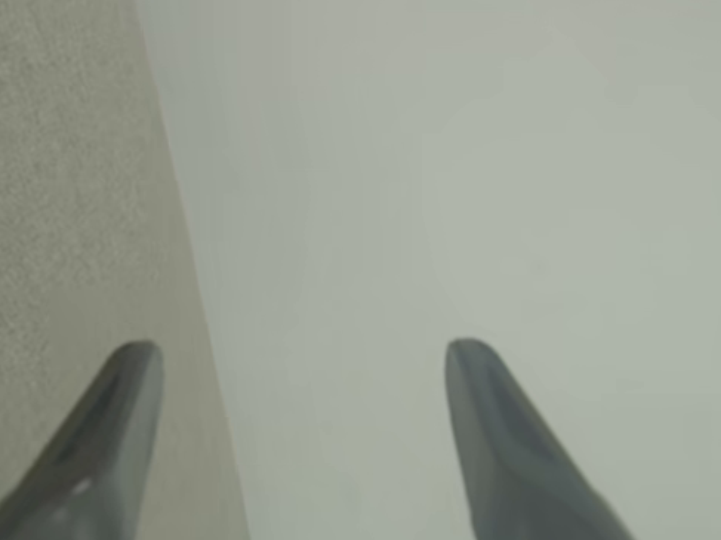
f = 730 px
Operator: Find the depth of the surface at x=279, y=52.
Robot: 59.8 cm.
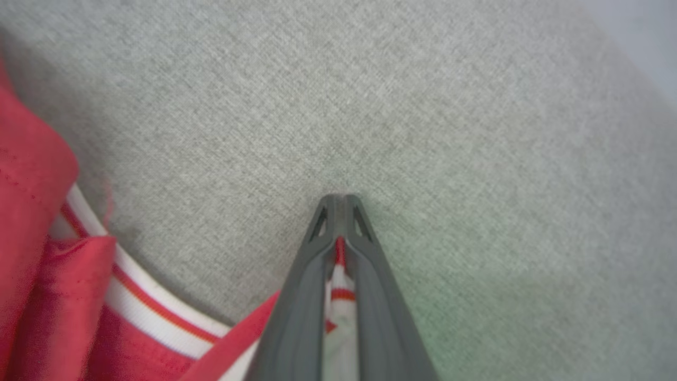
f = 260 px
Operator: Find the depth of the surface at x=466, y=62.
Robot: 10.6 cm.
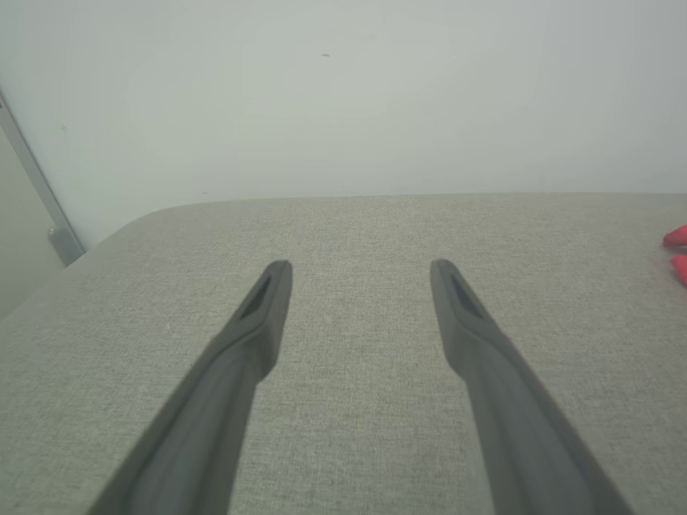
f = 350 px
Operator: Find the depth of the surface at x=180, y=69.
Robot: 58.4 cm.
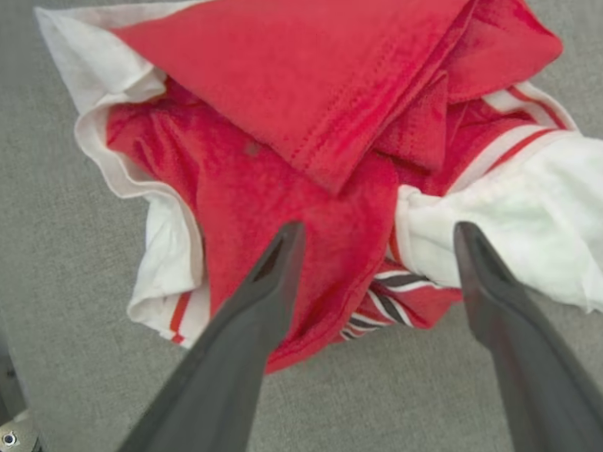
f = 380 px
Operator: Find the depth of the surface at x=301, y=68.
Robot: 11.7 cm.
